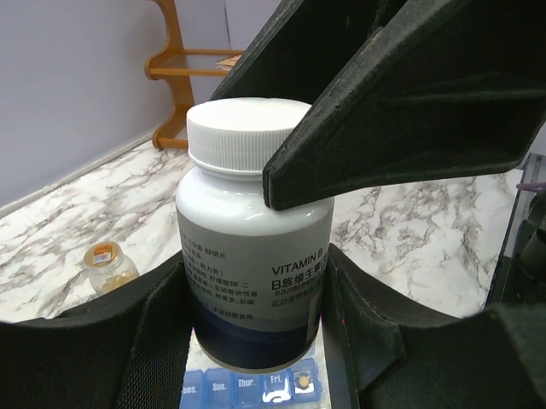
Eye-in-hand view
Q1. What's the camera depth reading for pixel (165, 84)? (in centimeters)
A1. 77.8 cm

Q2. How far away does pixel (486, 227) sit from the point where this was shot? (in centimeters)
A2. 50.1 cm

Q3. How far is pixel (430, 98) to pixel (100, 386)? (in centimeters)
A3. 9.6 cm

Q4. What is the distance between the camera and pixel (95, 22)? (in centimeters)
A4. 60.8 cm

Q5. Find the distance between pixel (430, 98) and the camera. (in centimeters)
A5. 8.2 cm

